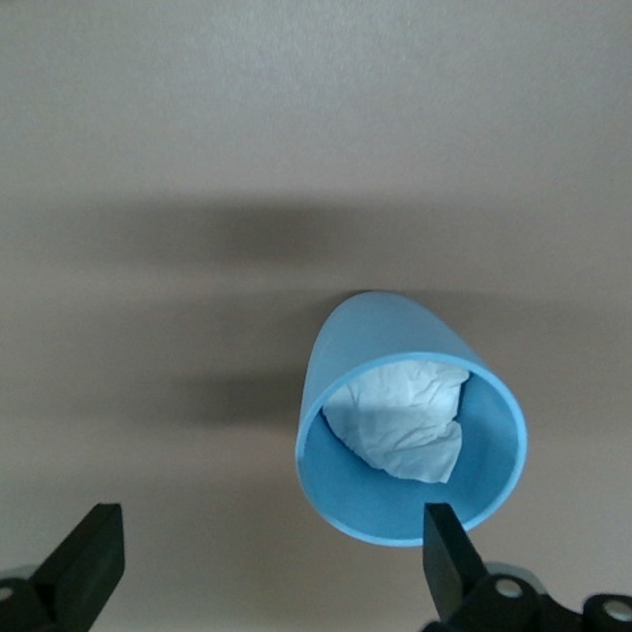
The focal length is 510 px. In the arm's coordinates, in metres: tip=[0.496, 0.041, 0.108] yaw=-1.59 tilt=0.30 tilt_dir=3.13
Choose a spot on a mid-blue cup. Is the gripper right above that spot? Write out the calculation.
Mid-blue cup: pixel (374, 329)
Where the gripper would land: (285, 355)
Error right in the image ≈ 0.036 m
Error up in the image ≈ 0.045 m
Image right, in the arm's axes = (cos(yaw), sin(yaw)) = (cos(-1.59), sin(-1.59)) = (-0.019, -1.000)
Image up, in the arm's axes = (-sin(yaw), cos(yaw)) = (1.000, -0.019)
Move = error right · image right + error up · image up = 0.036 · (-0.019, -1.000) + 0.045 · (1.000, -0.019) = (0.044, -0.037) m
Goal = tip + move = (0.496, 0.041) + (0.044, -0.037) = (0.540, 0.004) m
Length of the move = √(0.044² + (-0.037)²) = 0.057 m
Lined up (within 0.02 m)? 0.057 ≥ 0.02, so no
